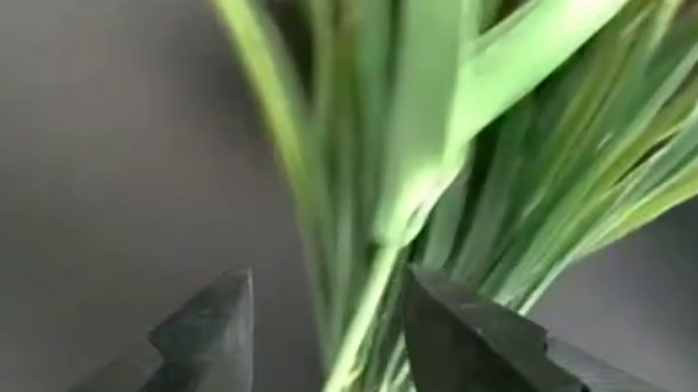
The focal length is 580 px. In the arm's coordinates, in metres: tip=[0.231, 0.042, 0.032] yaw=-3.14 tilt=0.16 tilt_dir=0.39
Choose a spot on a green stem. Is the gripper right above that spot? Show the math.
Green stem: at (349, 341)
Going straight down, the gripper lands at: (345, 241)
Error right in the image: about 0.002 m
Error up in the image: about -0.025 m
Image right, in the arm's axes = (cos(yaw), sin(yaw)) = (cos(-3.14), sin(-3.14)) = (-1.000, -0.002)
Image up, in the arm's axes = (-sin(yaw), cos(yaw)) = (0.002, -1.000)
Move = error right * image right + error up * image up = 0.002 * (-1.000, -0.002) + (-0.025) * (0.002, -1.000) = (-0.002, 0.025) m
Target = tip + move = (0.231, 0.042) + (-0.002, 0.025) = (0.229, 0.067) m
Length of the move = sqrt((-0.002)^2 + 0.025^2) = 0.025 m
Lined up (within 0.02 m)? 0.025 >= 0.02, so no
